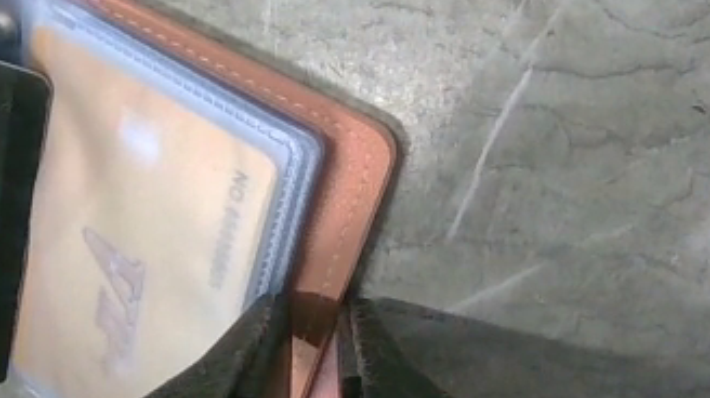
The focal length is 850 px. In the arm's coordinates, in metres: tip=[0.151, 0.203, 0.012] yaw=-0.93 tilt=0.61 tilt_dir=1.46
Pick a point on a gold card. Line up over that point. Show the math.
Gold card: at (150, 200)
Where the gripper would land: (329, 306)
Gap right in the picture ≈ -0.032 m
Gap up in the picture ≈ 0.015 m
Picture right, in the arm's axes = (cos(yaw), sin(yaw)) = (cos(-0.93), sin(-0.93)) = (0.598, -0.802)
Picture up, in the arm's axes = (-sin(yaw), cos(yaw)) = (0.802, 0.598)
Move = gap right × picture right + gap up × picture up = -0.032 × (0.598, -0.802) + 0.015 × (0.802, 0.598) = (-0.007, 0.035) m
Target = tip + move = (0.151, 0.203) + (-0.007, 0.035) = (0.144, 0.238) m
Length of the move = √((-0.007)² + 0.035²) = 0.036 m
Lined up to begin with (within 0.02 m)? 0.036 ≥ 0.02, so no
